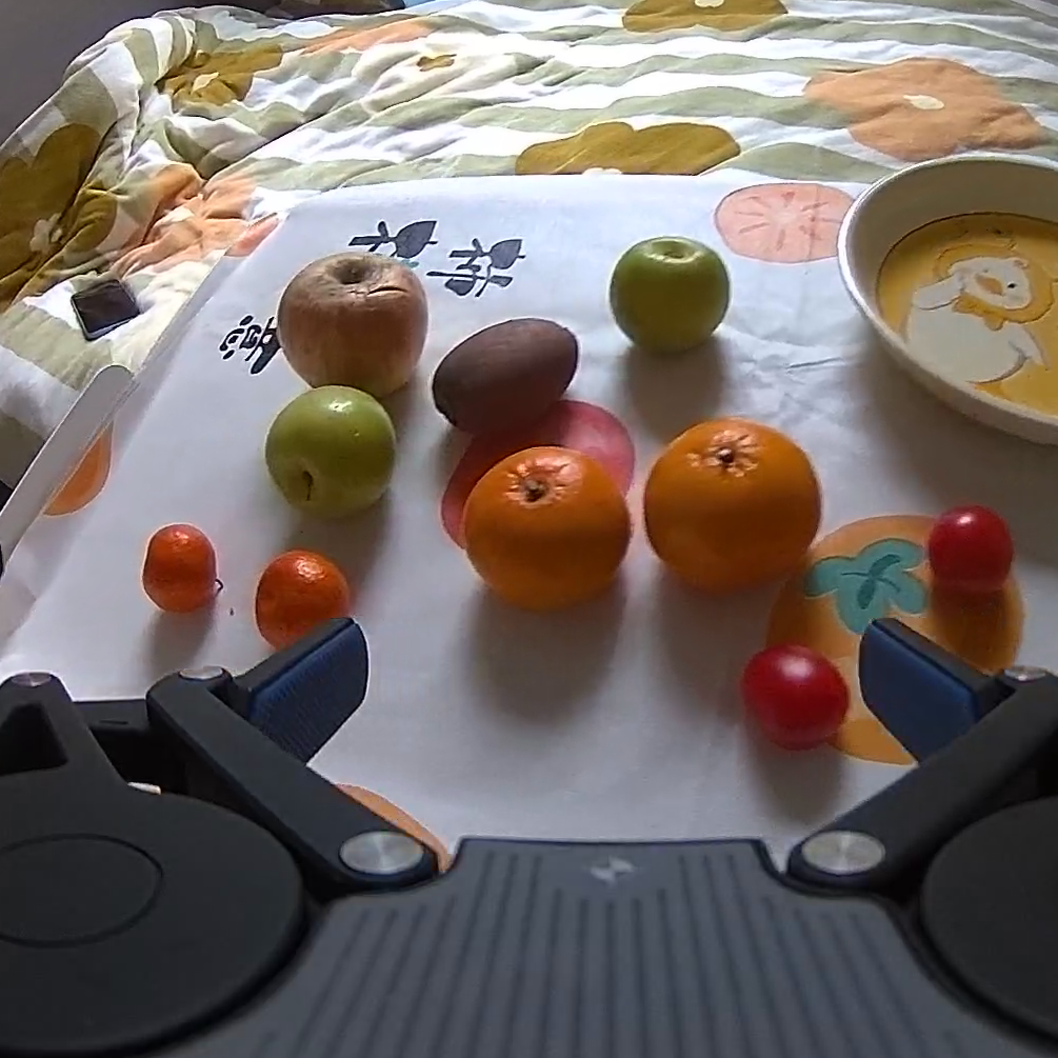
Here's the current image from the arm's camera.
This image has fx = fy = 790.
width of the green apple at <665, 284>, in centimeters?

approx. 5 centimeters

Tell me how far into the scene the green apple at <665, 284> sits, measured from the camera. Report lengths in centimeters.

approx. 33 centimeters

